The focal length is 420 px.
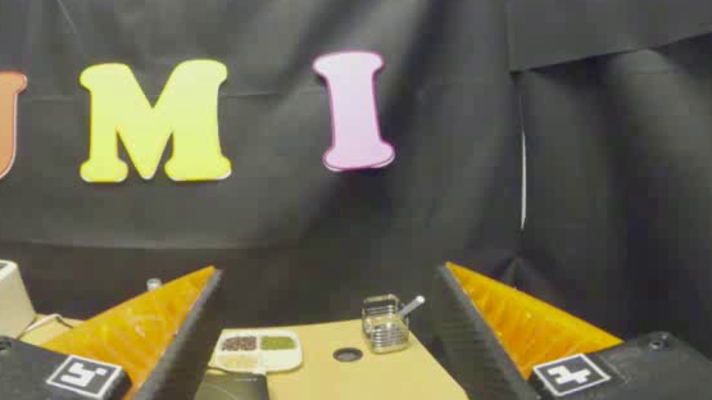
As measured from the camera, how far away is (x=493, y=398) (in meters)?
0.093

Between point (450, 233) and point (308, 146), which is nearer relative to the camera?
point (308, 146)

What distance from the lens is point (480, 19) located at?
99.9 centimetres

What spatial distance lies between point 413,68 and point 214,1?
1.745ft

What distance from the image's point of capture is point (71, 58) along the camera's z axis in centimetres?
75.5

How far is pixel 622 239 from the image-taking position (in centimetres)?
78.2

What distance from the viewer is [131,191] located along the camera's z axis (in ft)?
2.839

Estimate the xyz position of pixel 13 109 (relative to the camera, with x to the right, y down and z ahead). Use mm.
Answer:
(-814, -193, 718)

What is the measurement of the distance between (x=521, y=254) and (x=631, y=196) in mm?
419

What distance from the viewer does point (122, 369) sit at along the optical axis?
7.9 cm

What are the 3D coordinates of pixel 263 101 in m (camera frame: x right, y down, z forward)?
(-0.214, -0.254, 0.919)

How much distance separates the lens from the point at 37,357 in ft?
0.232

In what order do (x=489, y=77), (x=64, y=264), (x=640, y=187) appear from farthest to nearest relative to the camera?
(x=489, y=77), (x=64, y=264), (x=640, y=187)

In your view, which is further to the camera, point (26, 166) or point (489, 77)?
point (489, 77)

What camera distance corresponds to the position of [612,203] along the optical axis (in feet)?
2.639

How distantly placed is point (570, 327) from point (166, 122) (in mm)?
939

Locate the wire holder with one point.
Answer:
(384, 323)

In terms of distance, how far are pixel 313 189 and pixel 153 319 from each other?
2.822 ft
